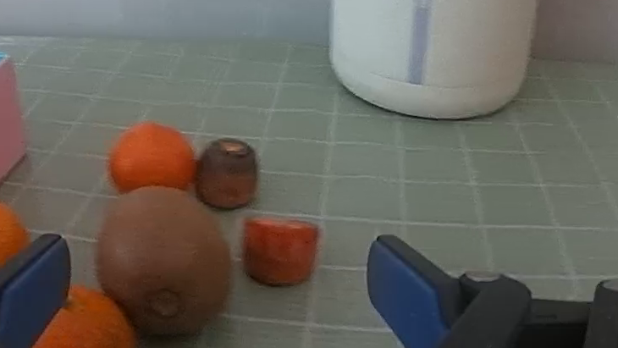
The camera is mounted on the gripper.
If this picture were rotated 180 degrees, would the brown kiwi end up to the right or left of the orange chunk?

right

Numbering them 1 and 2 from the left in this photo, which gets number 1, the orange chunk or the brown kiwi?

the brown kiwi

